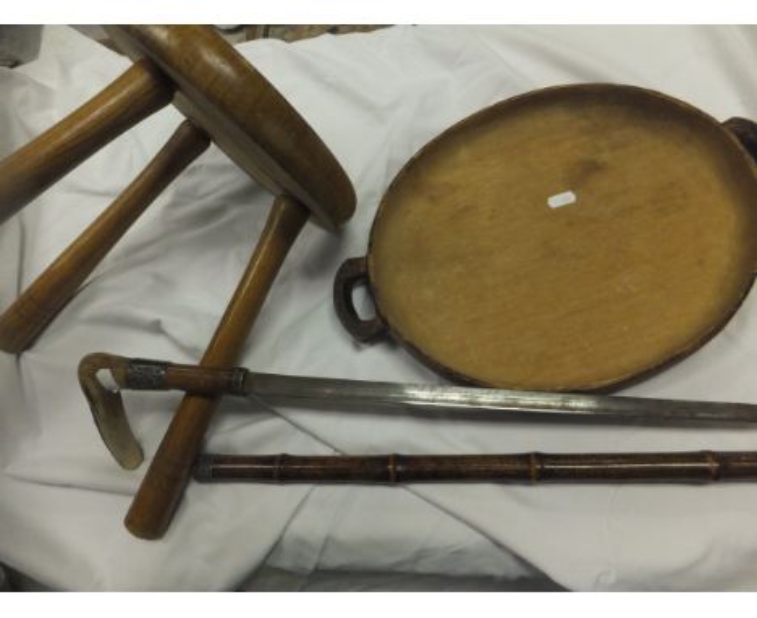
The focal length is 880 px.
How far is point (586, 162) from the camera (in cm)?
90.3
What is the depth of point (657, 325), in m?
0.800
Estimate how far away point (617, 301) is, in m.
0.820
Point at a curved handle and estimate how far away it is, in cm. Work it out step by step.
Pixel: (346, 303)
Opposite edges: (345, 261), (364, 342)
Apparent size = √((364 − 345)² + (342 − 261)²) = 83 px
True size ≈ 8.0 cm
Distance from the camera = focal length × true size / apparent size = 880 × 8.0 / 83 = 84.8 cm
